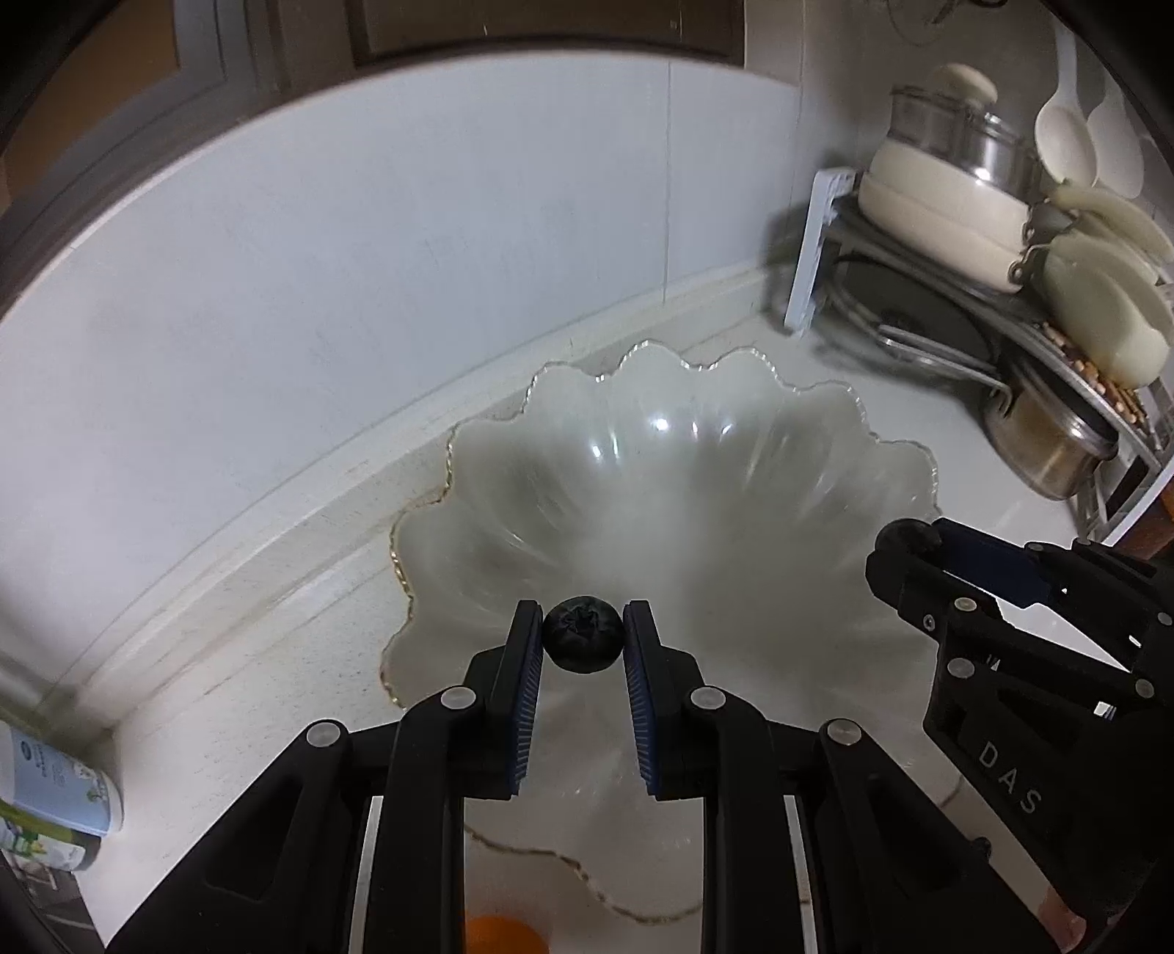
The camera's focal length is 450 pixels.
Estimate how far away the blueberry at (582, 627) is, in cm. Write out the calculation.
Physical size ~ 2.1 cm
Edges: (582, 596), (582, 673)
Apparent size = 673 - 596 = 77 px
Distance from the camera = focal length * physical size / apparent size = 450 * 2.1 / 77 = 12.3 cm
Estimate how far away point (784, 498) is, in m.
0.25
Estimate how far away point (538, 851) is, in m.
0.12
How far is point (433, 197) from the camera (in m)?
0.18
